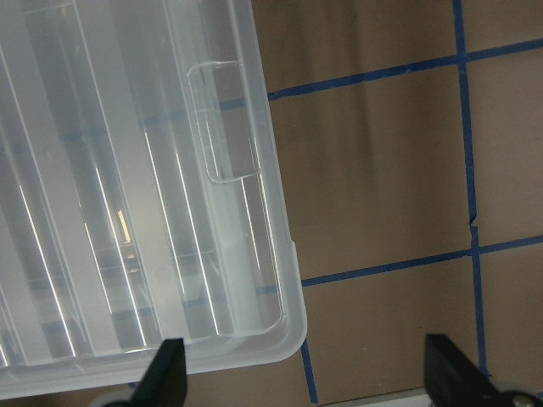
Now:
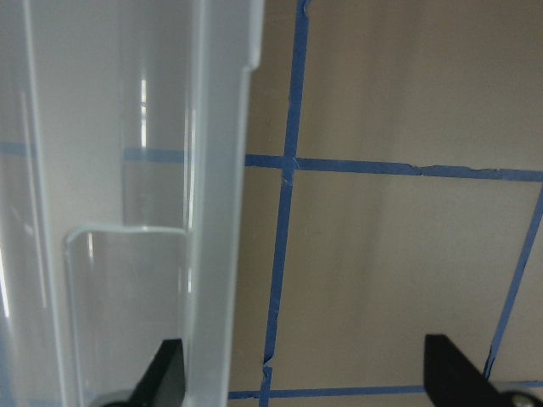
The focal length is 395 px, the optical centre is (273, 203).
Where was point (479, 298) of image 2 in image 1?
out of view
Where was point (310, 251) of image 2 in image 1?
[489, 122]
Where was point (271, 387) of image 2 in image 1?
[480, 244]
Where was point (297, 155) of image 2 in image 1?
[466, 51]
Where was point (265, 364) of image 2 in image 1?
[471, 224]
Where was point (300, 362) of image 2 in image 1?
[498, 218]
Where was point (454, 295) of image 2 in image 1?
out of view
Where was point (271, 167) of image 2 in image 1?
[449, 64]
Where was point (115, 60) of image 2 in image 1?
[339, 18]
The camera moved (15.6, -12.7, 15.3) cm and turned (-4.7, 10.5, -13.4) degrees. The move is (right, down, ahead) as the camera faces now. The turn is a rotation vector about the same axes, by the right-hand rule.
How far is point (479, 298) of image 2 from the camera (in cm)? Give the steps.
Same point in image 1: out of view, so can't triangulate
Depth: about 39.2 cm
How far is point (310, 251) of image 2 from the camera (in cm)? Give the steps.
Same point in image 1: (489, 122)
Lens distortion: small
With the camera's turn undone = (489, 122) rotated by (4.7, -10.5, 13.4) degrees = (421, 137)
Shift in y = 137 - 251 = -114 px
Pixels from centre = 137 - 203 = -66 px
Depth = (focal length * move down - pixels from centre * move ahead) / shift = (395 * (-12.7) - (-66) * 15.3) / (-114) = (-5016.5 - (-1009.8)) / (-114) = -4006.7 / (-114) = 35.1 cm
